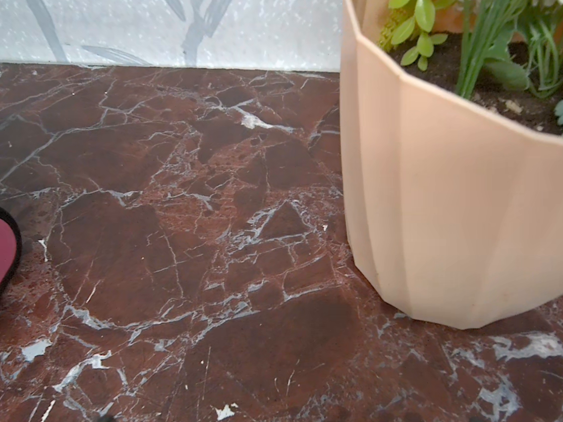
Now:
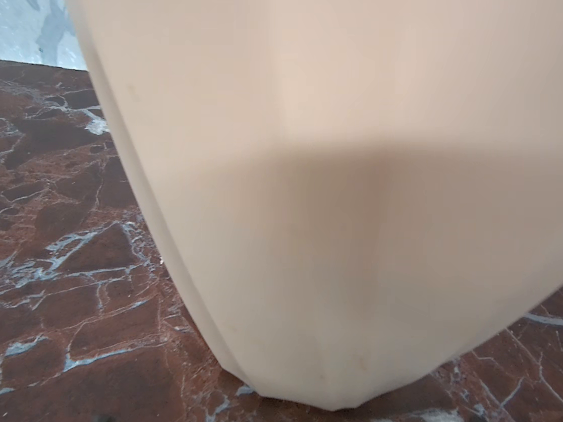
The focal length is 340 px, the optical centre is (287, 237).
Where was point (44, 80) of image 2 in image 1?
[198, 83]
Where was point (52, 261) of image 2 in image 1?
[254, 231]
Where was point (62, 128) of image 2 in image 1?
[226, 126]
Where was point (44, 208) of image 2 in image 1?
[236, 192]
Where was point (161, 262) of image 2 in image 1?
[324, 229]
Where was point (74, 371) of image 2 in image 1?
[290, 301]
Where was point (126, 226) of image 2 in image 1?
[293, 203]
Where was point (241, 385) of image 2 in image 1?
[397, 312]
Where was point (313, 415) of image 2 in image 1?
[447, 332]
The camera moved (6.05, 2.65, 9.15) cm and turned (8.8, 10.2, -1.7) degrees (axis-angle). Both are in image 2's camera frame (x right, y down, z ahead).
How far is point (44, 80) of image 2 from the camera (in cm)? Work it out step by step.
Same point in image 1: (198, 83)
Lens distortion: small, but non-square pixels can throw off triangulation
Estimated depth ≈ 35.4 cm
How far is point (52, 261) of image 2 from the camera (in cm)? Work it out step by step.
Same point in image 1: (254, 231)
Lens distortion: small
Corrected for the turn = (254, 231) rotated by (-8.8, -10.2, 1.7) degrees = (190, 282)
Disparity in x = 190 - 52 = 138 px
Pixels from centre = 190 - 287 = -97 px
Depth = (focal length * move right - pixels from centre * move ahead) / disparity = (340 * 6.05 - (-97) * 9.15) / 138 = (2057 - (-887.55)) / 138 = 2944.55 / 138 = 21.3 cm
